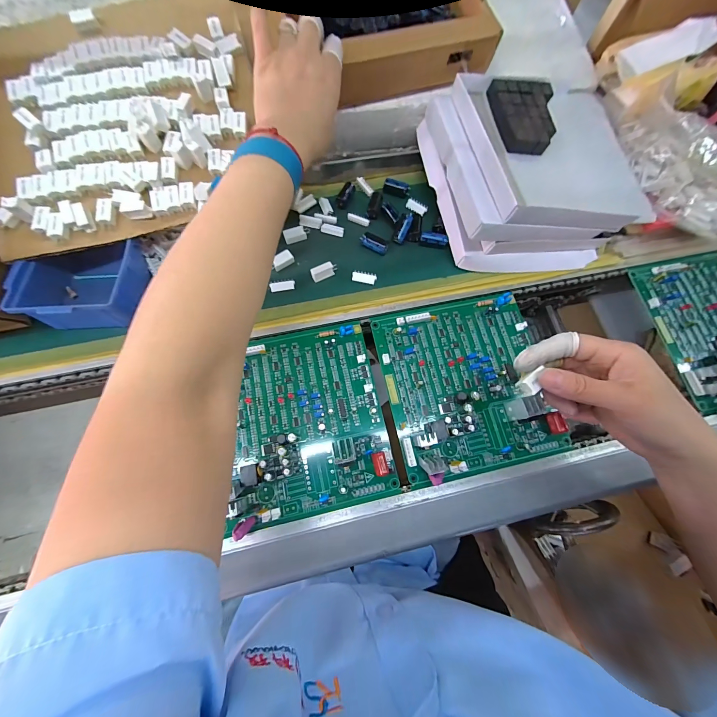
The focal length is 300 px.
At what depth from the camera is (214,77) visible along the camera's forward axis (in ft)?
1.080

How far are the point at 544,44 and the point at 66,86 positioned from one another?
582 millimetres

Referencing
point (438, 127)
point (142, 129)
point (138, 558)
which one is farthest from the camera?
point (438, 127)

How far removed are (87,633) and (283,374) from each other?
0.799 ft

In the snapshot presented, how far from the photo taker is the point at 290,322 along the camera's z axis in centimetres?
33.8

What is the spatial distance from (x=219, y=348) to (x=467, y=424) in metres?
0.248

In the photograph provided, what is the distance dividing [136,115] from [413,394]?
0.394 metres

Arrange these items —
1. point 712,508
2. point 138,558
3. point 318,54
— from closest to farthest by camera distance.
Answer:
point 138,558, point 712,508, point 318,54

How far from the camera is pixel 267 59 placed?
260mm

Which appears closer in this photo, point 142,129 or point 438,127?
point 142,129

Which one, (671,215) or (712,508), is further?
(671,215)

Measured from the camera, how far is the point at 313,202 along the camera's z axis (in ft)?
1.279

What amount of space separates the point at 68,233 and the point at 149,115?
0.143 meters

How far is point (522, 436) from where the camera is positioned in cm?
32.0

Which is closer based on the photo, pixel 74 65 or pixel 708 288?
pixel 74 65

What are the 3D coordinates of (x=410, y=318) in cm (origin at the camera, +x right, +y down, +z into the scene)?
(6.0, -4.7, 35.1)

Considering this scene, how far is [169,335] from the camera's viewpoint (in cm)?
15.4

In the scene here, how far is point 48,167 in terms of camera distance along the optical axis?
0.304m

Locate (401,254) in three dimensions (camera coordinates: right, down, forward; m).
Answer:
(0.054, -0.129, 0.375)

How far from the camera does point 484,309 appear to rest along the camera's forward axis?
360mm

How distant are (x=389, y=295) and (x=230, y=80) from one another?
289 mm

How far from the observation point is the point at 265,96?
0.842 ft

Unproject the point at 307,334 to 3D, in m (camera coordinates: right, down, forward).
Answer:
(-0.057, -0.027, 0.343)
